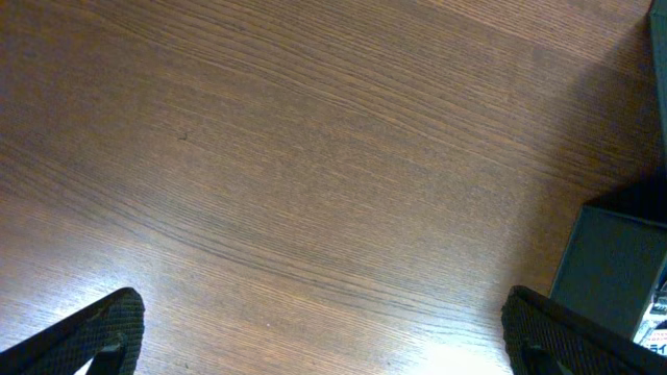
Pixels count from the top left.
Prompt: I want to know how far the surface at column 175, row 103 is from the camera. A rough figure will do. Answer in a sentence.
Response: The surface at column 175, row 103 appears at a camera distance of 29 cm.

Prompt: How far apart are the surface at column 318, row 50 and the surface at column 140, row 291 in real space, point to point? A rough figure will do. Answer in a sentence.
Response: The straight-line distance between the surface at column 318, row 50 and the surface at column 140, row 291 is 28 cm.

Prompt: From where this photo was taken, how far away is the surface at column 620, row 79? A rough figure will do. Answer in a sentence.
Response: From the lens, the surface at column 620, row 79 is about 29 cm away.

Prompt: Please estimate how far the surface at column 452, row 193 lies from the surface at column 175, row 103. A rough figure will do. Answer in a sentence.
Response: Measured point to point, the surface at column 452, row 193 and the surface at column 175, row 103 are 26 cm apart.

Prompt: I need the actual distance from the surface at column 347, row 122 to the surface at column 285, row 323, not the on-screen one. A rough figure will do. Answer in a sentence.
Response: The direct distance between the surface at column 347, row 122 and the surface at column 285, row 323 works out to 20 cm.

